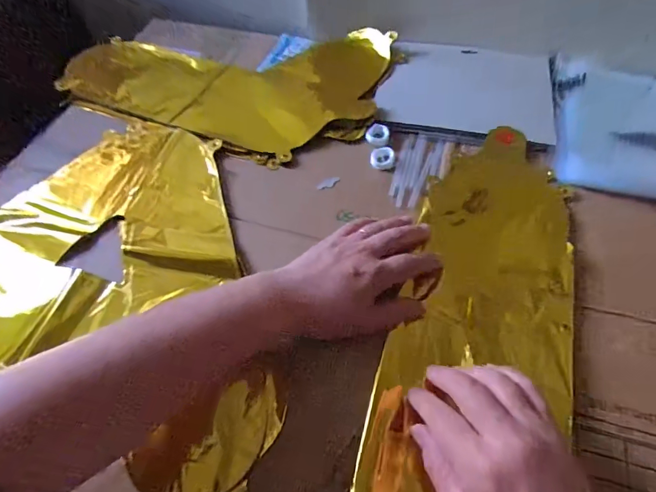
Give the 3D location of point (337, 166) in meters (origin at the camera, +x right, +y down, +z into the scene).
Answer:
(0.011, -0.088, 0.430)

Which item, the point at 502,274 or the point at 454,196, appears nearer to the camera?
the point at 502,274

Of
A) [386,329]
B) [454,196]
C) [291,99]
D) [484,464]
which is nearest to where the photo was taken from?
[484,464]

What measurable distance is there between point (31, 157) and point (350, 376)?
45.8 centimetres

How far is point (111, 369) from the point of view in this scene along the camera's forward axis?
0.23 m

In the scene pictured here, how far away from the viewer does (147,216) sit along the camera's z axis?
0.40 meters

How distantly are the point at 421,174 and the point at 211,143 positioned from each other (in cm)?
24.0

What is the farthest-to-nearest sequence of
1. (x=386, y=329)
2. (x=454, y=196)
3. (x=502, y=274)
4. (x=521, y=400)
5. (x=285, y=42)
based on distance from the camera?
(x=285, y=42), (x=454, y=196), (x=502, y=274), (x=386, y=329), (x=521, y=400)

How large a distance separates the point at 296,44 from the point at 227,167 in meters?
0.26

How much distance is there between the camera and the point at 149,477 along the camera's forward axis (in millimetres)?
243

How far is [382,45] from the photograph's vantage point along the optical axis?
515 millimetres

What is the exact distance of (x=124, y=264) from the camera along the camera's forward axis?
1.212 feet

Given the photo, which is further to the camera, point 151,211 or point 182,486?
point 151,211

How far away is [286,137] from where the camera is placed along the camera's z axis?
1.470 feet

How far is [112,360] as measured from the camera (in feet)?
0.77

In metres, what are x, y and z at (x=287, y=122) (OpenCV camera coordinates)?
(-0.048, -0.147, 0.461)

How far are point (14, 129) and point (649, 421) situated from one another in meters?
0.74

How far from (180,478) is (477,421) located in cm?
19.3

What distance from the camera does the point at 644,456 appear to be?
275 mm

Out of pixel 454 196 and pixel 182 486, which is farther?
pixel 454 196

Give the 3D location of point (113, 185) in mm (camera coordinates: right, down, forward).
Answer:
(-233, -65, 422)

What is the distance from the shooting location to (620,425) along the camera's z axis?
287mm

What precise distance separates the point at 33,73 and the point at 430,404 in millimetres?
637
